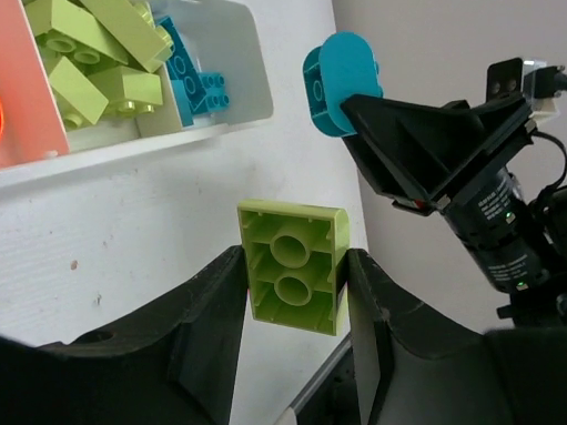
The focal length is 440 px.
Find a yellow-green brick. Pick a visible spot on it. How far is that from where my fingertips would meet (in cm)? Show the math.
Where the fingertips would meet: at (303, 256), depth ~ 14.9 cm
Yellow-green brick: at (66, 28), depth ~ 22.0 cm
Ahead = object depth - fingertip depth = 22.0 - 14.9 = 7.1 cm
Right of the fingertips ~ -12.4 cm
Down from the fingertips ~ -10.9 cm
Straight-line distance = sqrt(ahead**2 + right**2 + down**2) = sqrt(7.1**2 + (-12.4)**2 + (-10.9)**2) = 18.0 cm
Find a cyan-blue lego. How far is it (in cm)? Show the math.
Position in the image: (342, 67)
Opposite edges: (306, 90), (377, 78)
Size in the image = sqrt((377 - 306)**2 + (90 - 78)**2) = 72 px
Actual size ~ 4.7 cm
Depth = focal length * actual size / size in the image = 440 * 4.7 / 72 = 28.7 cm
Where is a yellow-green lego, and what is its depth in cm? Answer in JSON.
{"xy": [294, 244], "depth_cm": 14.0}
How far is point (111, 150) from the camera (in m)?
0.206
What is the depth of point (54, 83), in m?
0.210
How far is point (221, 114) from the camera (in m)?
0.380
